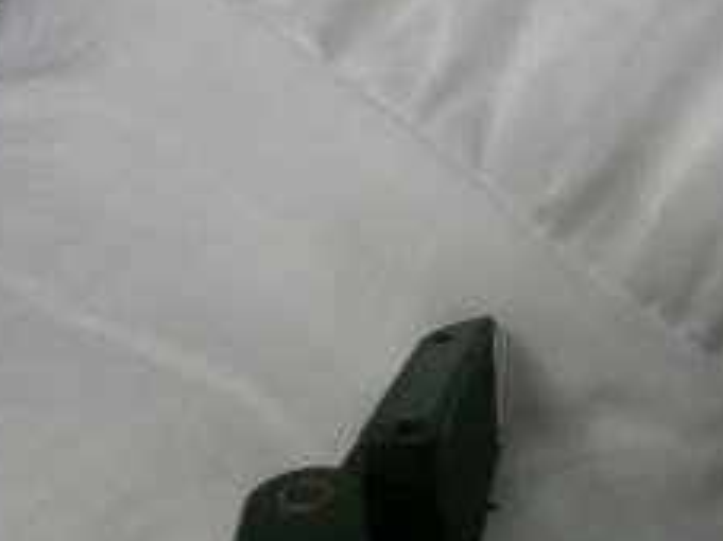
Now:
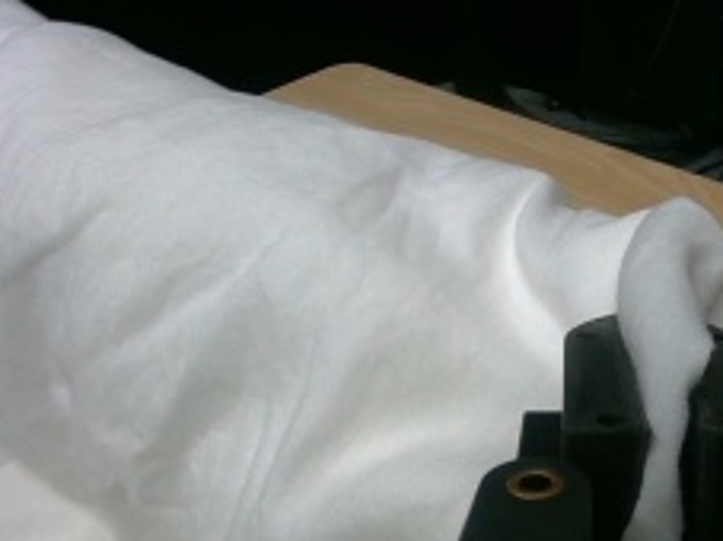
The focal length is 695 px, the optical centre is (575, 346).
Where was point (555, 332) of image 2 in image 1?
moved
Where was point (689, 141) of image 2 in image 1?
out of view
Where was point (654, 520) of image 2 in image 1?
moved
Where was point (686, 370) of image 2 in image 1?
moved
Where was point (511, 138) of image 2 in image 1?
out of view
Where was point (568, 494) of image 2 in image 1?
on the gripper
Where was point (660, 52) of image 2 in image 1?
out of view
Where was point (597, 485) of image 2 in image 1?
on the gripper
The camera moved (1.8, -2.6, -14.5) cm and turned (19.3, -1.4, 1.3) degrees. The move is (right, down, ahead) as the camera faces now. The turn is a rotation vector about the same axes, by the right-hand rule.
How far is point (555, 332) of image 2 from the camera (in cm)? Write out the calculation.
Match in image 1: it moved, so can't triangulate
Depth by eye ~ 10.8 cm
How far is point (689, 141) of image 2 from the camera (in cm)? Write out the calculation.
Match in image 1: out of view, so can't triangulate
Depth by eye ~ 170.1 cm
